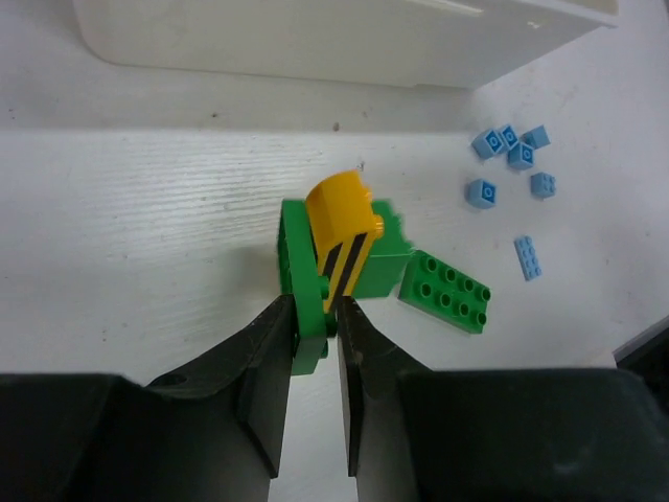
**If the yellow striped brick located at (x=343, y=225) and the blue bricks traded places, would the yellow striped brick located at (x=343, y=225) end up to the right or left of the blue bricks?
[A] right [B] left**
[A]

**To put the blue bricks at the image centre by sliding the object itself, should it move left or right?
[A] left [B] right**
[A]

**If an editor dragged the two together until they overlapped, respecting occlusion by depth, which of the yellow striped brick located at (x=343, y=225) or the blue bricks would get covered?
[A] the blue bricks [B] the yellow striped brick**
[A]

